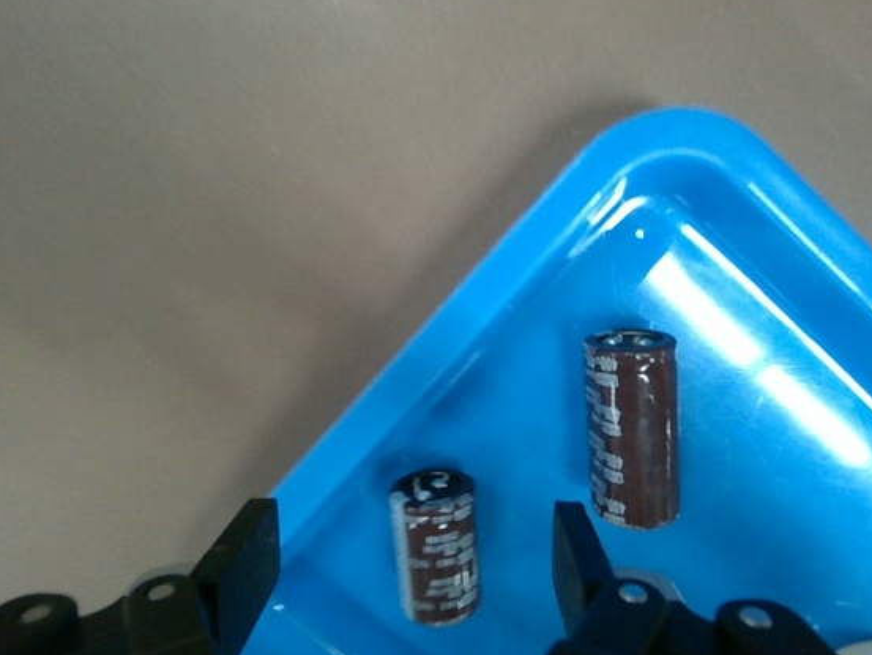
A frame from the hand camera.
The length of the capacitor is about 5.1 centimetres.
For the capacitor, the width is 2.6 centimetres.
